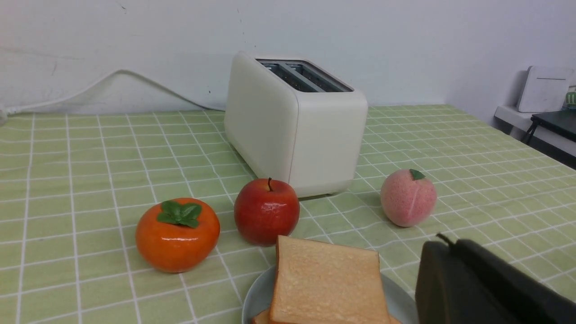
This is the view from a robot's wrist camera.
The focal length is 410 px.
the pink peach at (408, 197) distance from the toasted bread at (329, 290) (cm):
20
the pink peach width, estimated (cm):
7
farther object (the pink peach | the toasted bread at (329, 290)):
pink peach
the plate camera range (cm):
43
